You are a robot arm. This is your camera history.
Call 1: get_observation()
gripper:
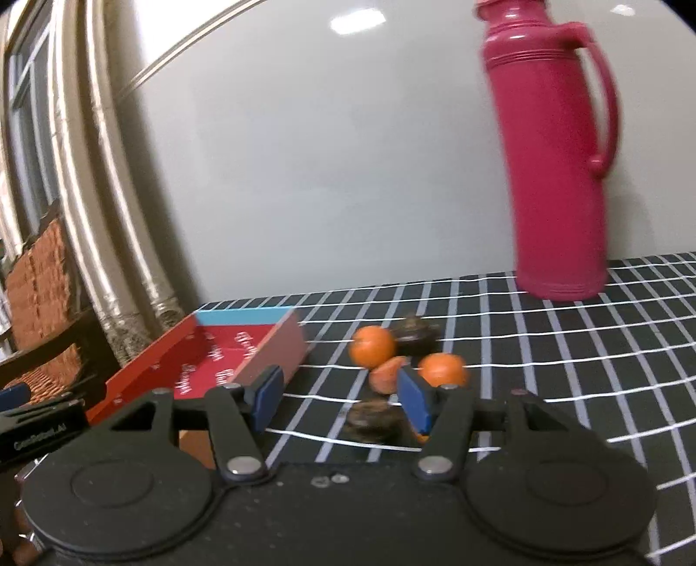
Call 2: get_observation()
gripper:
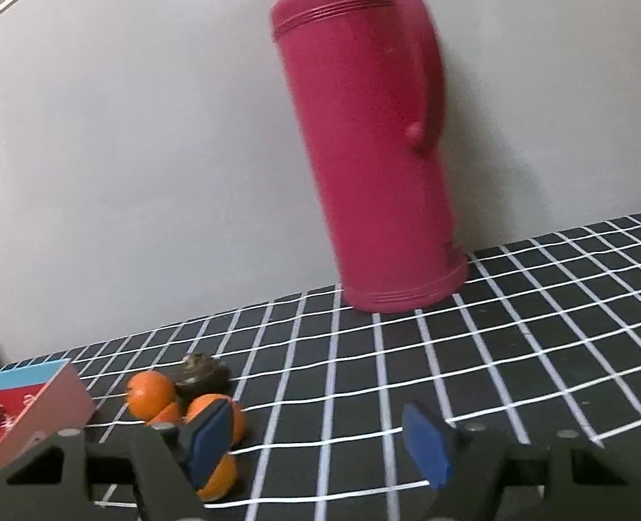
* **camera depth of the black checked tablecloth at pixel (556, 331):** 28.0 cm.
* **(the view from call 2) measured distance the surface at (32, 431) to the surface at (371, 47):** 40.2 cm.
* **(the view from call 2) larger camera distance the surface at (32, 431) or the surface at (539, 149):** The surface at (539, 149).
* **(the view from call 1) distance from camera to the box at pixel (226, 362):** 37.5 cm.
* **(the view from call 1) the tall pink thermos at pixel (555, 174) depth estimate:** 25.9 cm.
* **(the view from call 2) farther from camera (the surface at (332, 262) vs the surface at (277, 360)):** The surface at (332, 262).
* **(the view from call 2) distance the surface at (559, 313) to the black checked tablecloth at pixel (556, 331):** 2.7 cm.
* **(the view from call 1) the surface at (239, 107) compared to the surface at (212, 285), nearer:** The surface at (239, 107).
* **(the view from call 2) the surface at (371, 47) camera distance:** 31.2 cm.
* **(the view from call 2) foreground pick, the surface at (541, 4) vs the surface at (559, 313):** The surface at (559, 313).
